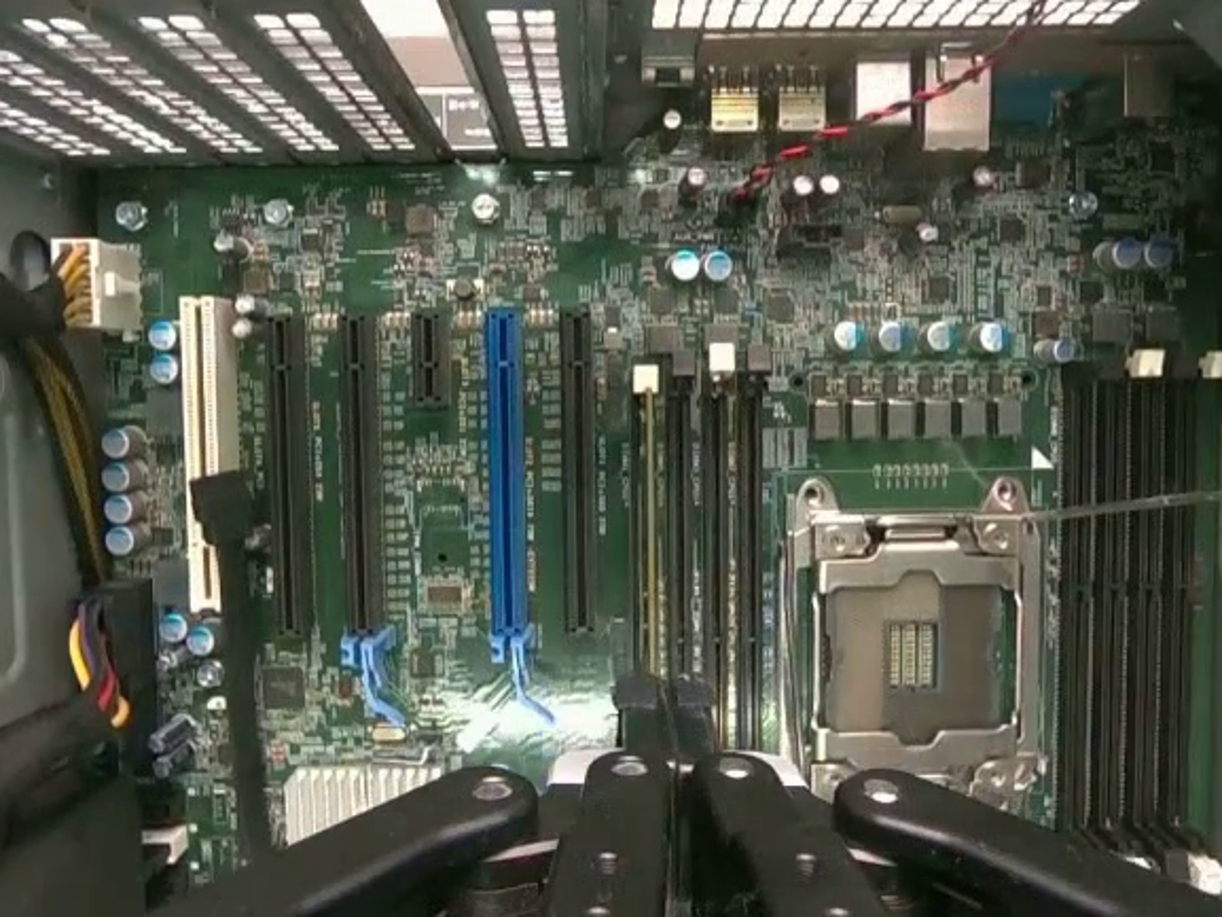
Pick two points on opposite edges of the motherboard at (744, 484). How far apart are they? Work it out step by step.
True span ≈ 32.0 cm
Endpoints: (118, 526), (1215, 454)
Span in the image = √((1215 - 118)² + (526 - 454)²) = 1099 px
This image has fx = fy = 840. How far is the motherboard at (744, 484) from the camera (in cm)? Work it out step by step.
Depth = focal length × true span / span in the image = 840 × 32.0 / 1099 = 24.5 cm
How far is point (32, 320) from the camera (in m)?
0.187
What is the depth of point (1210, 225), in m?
0.227
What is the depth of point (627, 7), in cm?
18.8
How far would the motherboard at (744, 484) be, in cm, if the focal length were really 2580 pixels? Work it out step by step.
Depth = focal length × true span / span in the image = 2580 × 32.0 / 1099 = 75.1 cm
